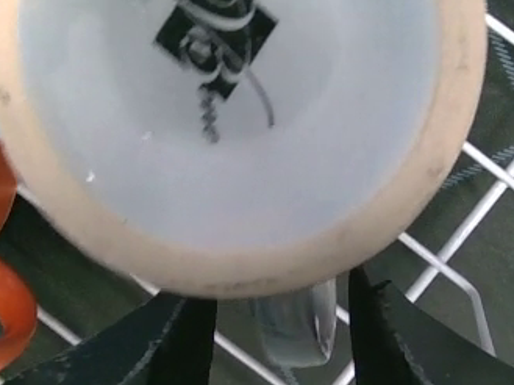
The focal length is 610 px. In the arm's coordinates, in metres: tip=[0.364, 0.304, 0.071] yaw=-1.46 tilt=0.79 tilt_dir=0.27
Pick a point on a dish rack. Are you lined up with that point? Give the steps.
Dish rack: pixel (505, 161)
Where the gripper would land if lowered vertically: (283, 273)
Error right in the image ≈ 0.061 m
Error up in the image ≈ 0.026 m
Image right, in the arm's axes = (cos(yaw), sin(yaw)) = (cos(-1.46), sin(-1.46)) = (0.111, -0.994)
Image up, in the arm's axes = (-sin(yaw), cos(yaw)) = (0.994, 0.111)
Move = error right × image right + error up × image up = 0.061 × (0.111, -0.994) + 0.026 × (0.994, 0.111) = (0.033, -0.058) m
New position = tip + move = (0.364, 0.304) + (0.033, -0.058) = (0.397, 0.246) m
Distance to move = √(0.033² + (-0.058)²) = 0.067 m
Lined up (within 0.02 m)? 0.067 ≥ 0.02, so no
